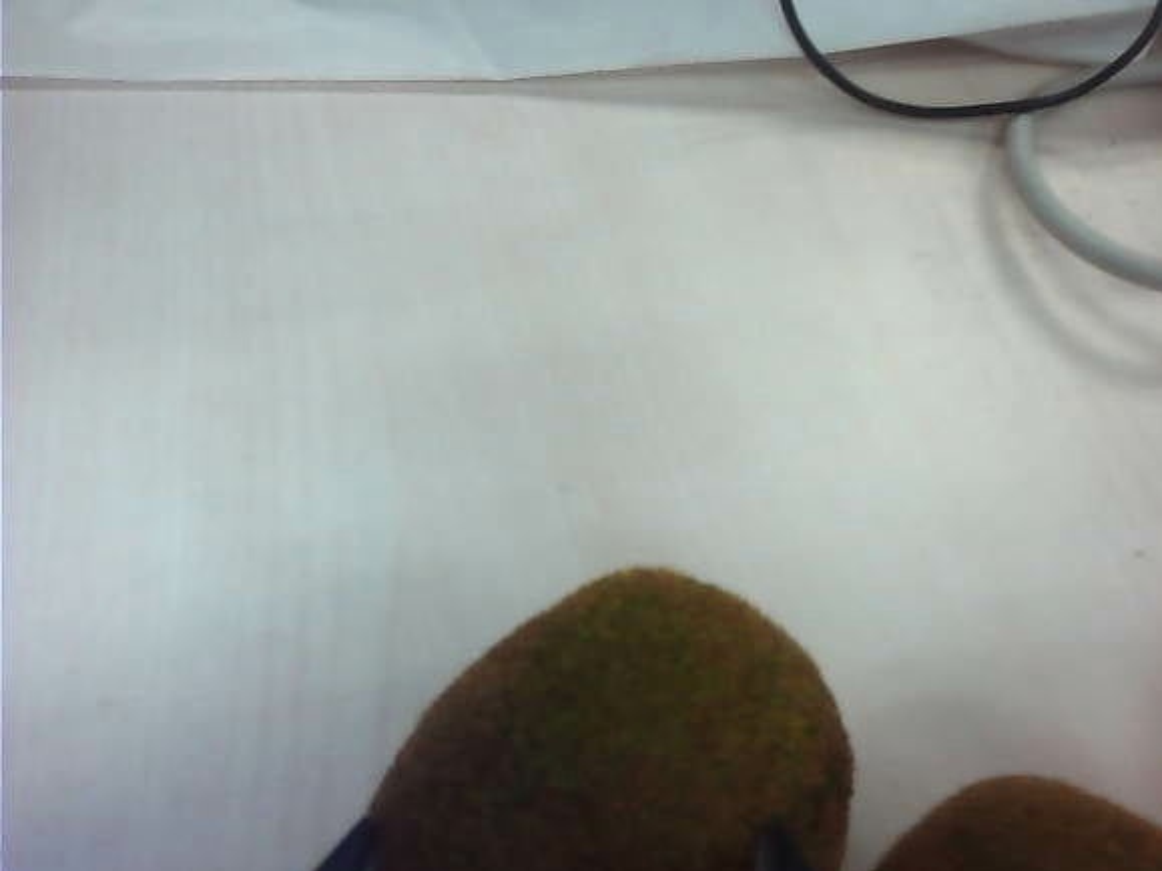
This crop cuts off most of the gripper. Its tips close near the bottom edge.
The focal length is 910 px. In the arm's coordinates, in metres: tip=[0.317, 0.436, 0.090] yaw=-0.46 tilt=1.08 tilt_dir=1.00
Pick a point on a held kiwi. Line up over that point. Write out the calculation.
Held kiwi: at (623, 763)
Where the gripper would land: (568, 834)
Offset right in the image ≈ 0.005 m
Offset up in the image ≈ 0.006 m
Image right, in the arm's axes = (cos(yaw), sin(yaw)) = (cos(-0.46), sin(-0.46)) = (0.896, -0.444)
Image up, in the arm's axes = (-sin(yaw), cos(yaw)) = (0.444, 0.896)
Move = offset right × image right + offset up × image up = 0.005 × (0.896, -0.444) + 0.006 × (0.444, 0.896) = (0.007, 0.003) m
Target = tip + move = (0.317, 0.436) + (0.007, 0.003) = (0.324, 0.439) m
Distance to move = √(0.007² + 0.003²) = 0.008 m
Lined up to begin with (within 0.02 m)? 0.008 < 0.02, so yes
